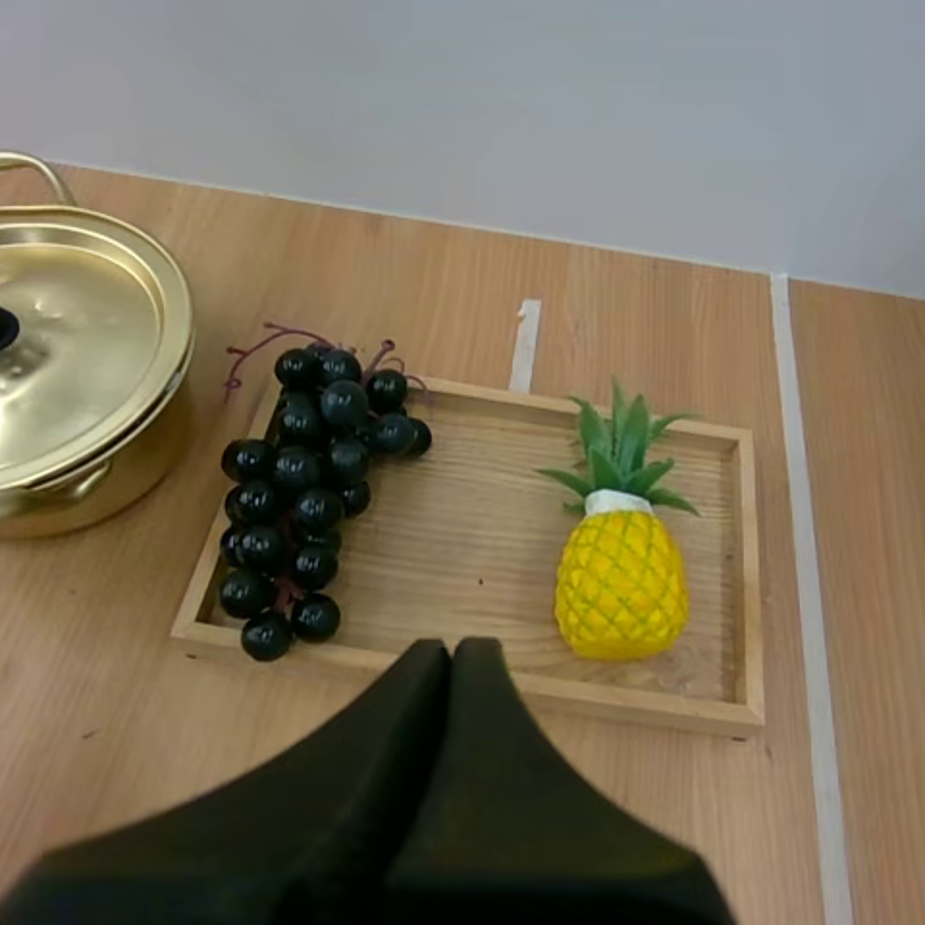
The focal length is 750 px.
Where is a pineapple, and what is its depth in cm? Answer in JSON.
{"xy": [623, 606], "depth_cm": 30.7}
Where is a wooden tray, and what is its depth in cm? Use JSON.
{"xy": [451, 554], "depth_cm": 37.0}
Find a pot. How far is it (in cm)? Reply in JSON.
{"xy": [58, 326], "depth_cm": 33.5}
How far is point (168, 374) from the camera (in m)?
0.327
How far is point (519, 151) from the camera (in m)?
0.452
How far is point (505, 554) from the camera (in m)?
0.373
